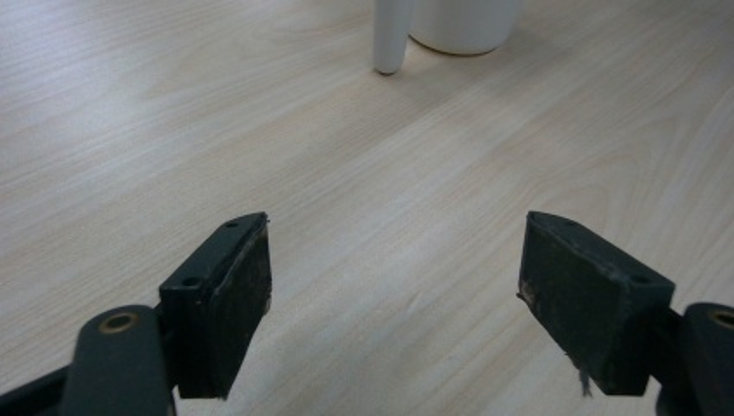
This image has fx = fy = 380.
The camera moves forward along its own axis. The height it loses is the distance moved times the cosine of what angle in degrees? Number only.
35

